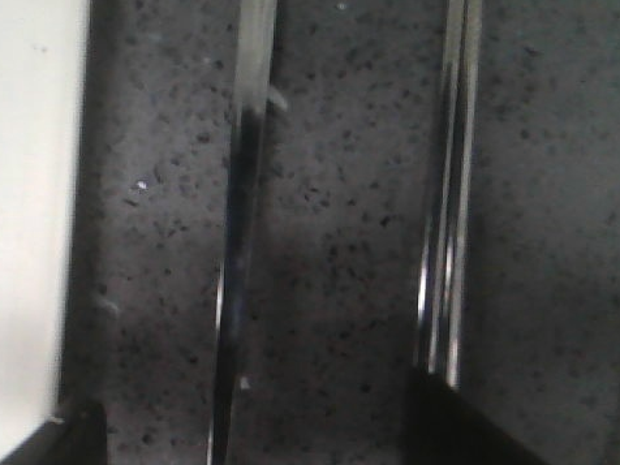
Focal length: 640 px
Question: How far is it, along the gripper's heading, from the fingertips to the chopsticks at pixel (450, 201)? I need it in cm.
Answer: 5.4 cm.

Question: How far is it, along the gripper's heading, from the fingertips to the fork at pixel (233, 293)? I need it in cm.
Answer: 4.5 cm.

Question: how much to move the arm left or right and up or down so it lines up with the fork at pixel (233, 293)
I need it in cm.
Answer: Left: 0.7 cm and up: 1.0 cm.

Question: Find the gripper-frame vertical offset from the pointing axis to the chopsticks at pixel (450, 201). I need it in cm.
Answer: Up: 3.0 cm.

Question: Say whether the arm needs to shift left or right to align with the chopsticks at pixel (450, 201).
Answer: Right.

